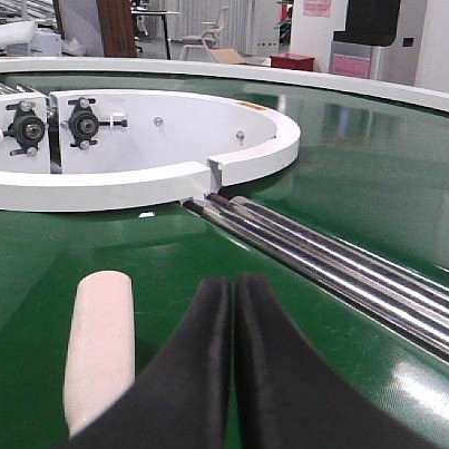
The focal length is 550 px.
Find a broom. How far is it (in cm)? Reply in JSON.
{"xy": [100, 347], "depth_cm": 31.9}
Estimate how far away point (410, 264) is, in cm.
56.3
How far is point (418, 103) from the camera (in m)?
1.381
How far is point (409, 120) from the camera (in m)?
1.220
